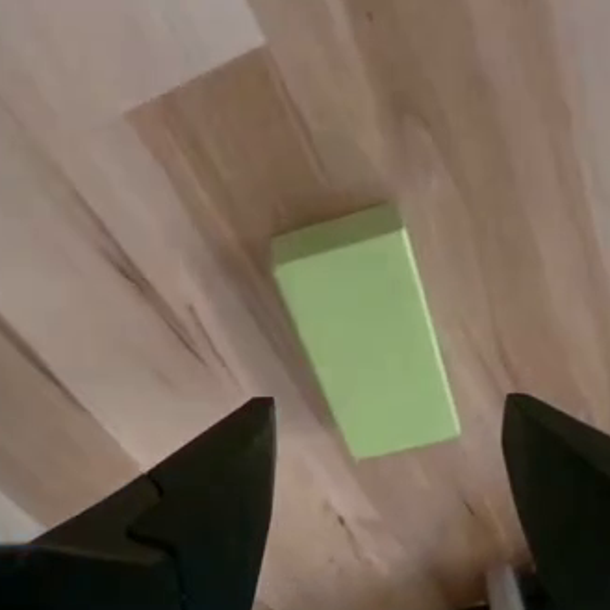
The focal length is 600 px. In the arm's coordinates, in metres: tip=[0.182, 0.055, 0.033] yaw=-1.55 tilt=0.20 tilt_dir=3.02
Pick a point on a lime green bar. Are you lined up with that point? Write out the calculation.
Lime green bar: pixel (366, 330)
Going straight down, the gripper lands at: (392, 329)
Gap right in the picture ≈ -0.006 m
Gap up in the picture ≈ -0.001 m
Picture right, in the arm's axes = (cos(yaw), sin(yaw)) = (cos(-1.55), sin(-1.55)) = (0.021, -1.000)
Picture up, in the arm's axes = (-sin(yaw), cos(yaw)) = (1.000, 0.021)
Move = gap right · picture right + gap up · picture up = -0.006 · (0.021, -1.000) + (-0.001) · (1.000, 0.021) = (-0.001, 0.006) m
Goal = tip + move = (0.182, 0.055) + (-0.001, 0.006) = (0.181, 0.061) m
Length of the move = √((-0.001)² + 0.006²) = 0.006 m
Lined up (within 0.02 m)? 0.006 < 0.02, so yes
